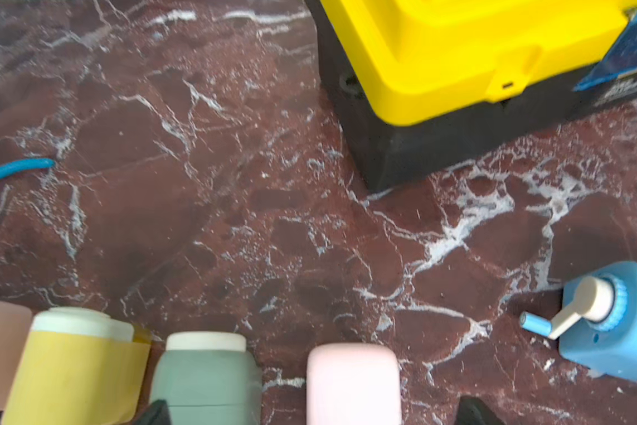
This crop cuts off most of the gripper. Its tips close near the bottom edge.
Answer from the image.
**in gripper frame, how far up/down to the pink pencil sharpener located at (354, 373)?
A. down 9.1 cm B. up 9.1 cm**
A.

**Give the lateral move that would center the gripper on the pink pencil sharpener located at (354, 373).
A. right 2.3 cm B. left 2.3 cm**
A.

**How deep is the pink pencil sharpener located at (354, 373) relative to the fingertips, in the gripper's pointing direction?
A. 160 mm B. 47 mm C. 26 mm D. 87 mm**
D.

